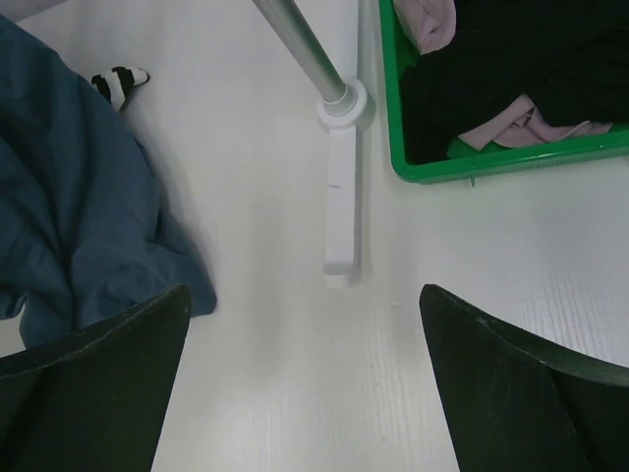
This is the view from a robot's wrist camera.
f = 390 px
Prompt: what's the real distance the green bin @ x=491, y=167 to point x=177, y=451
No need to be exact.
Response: Approximately 41 centimetres.

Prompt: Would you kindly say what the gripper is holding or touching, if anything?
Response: Nothing; its jaws are open and empty.

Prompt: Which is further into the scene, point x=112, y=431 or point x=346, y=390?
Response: Point x=346, y=390 is more distant.

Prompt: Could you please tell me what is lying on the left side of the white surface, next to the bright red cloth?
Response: The cloth on the left is dark blue rather than bright red, and a small black-and-white item lies beside it.

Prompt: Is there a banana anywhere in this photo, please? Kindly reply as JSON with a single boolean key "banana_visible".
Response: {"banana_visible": false}

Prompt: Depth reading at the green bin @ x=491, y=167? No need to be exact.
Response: The camera is 29 centimetres from the green bin @ x=491, y=167.

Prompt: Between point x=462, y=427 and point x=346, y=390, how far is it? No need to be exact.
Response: Roughly 26 centimetres.

